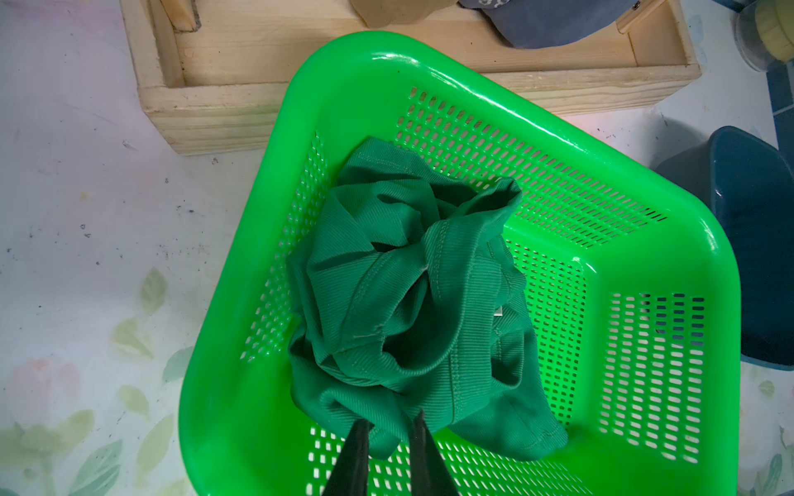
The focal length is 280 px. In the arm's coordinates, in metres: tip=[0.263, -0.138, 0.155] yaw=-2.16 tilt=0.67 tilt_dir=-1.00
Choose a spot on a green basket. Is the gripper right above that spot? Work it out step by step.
Green basket: pixel (618, 245)
Spot straight below the gripper: (355, 380)
Gap right in the picture ≈ 0.269 m
Gap up in the picture ≈ 0.094 m
Picture right, in the arm's axes = (cos(yaw), sin(yaw)) = (cos(-2.16), sin(-2.16)) = (-0.556, -0.831)
Picture up, in the arm's axes = (-sin(yaw), cos(yaw)) = (0.831, -0.556)
Move = gap right × picture right + gap up × picture up = 0.269 × (-0.556, -0.831) + 0.094 × (0.831, -0.556) = (-0.071, -0.276) m
Target = tip + move = (0.263, -0.138) + (-0.071, -0.276) = (0.192, -0.414) m
Length of the move = √((-0.071)² + (-0.276)²) = 0.285 m
Lined up (within 0.02 m)? 0.285 ≥ 0.02, so no
